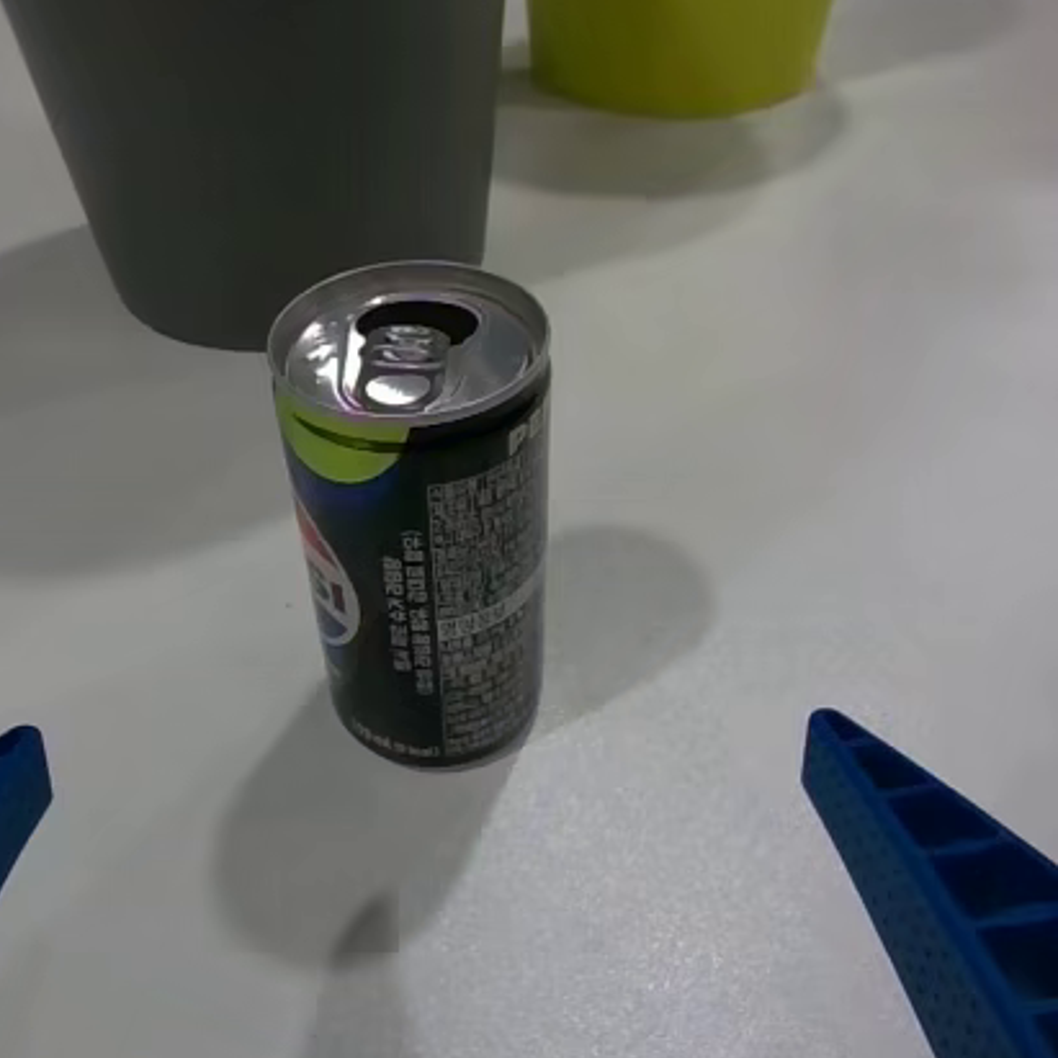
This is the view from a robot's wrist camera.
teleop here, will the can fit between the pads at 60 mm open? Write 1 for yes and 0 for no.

1

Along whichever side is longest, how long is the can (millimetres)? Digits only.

112

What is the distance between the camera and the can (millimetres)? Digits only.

172

